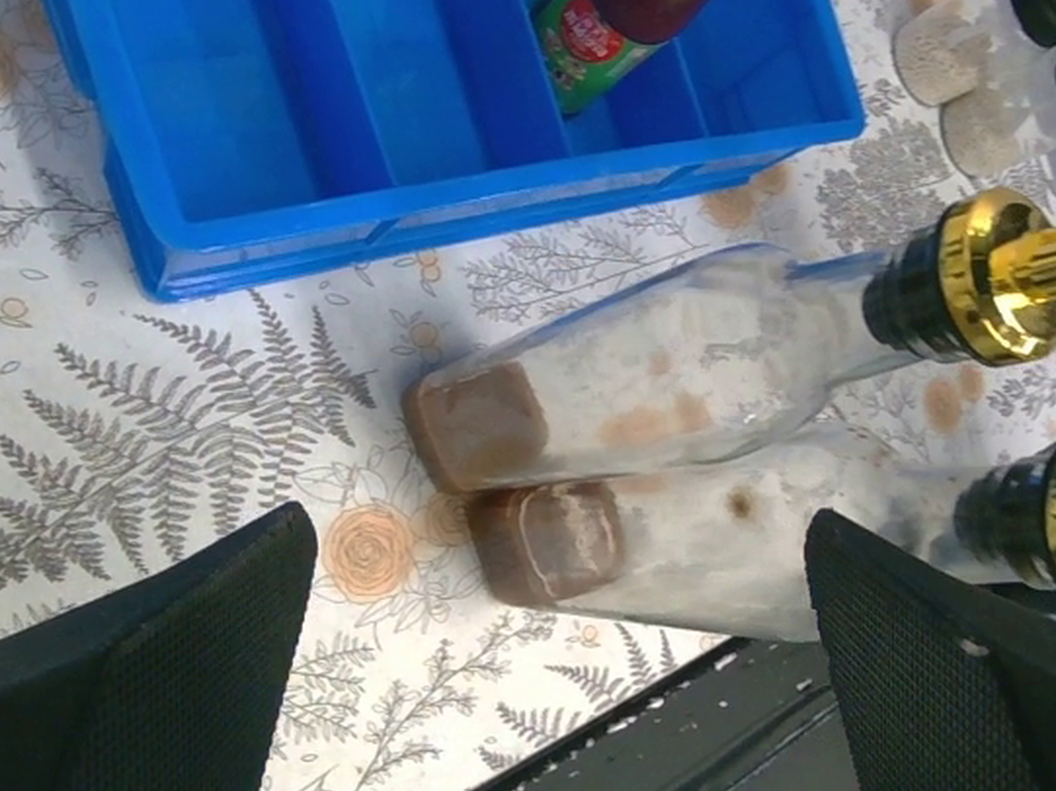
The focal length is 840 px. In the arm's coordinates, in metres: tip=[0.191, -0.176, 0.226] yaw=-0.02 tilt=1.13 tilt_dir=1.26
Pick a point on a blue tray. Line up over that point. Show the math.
Blue tray: at (309, 71)
Going straight down, the gripper lands at: (283, 542)
Error right in the image ~ -0.009 m, after correcting for the viewing angle (in raw pixels, the point is right of the landing spot)
Error up in the image ~ 0.190 m
Image right, in the arm's axes = (cos(yaw), sin(yaw)) = (cos(-0.02), sin(-0.02)) = (1.000, -0.020)
Image up, in the arm's axes = (-sin(yaw), cos(yaw)) = (0.020, 1.000)
Move = error right * image right + error up * image up = -0.009 * (1.000, -0.020) + 0.190 * (0.020, 1.000) = (-0.005, 0.190) m
Goal = tip + move = (0.191, -0.176) + (-0.005, 0.190) = (0.186, 0.014) m
Length of the move = sqrt((-0.005)**2 + 0.190**2) = 0.190 m
Lined up before the move (within 0.02 m)? 0.190 >= 0.02, so no
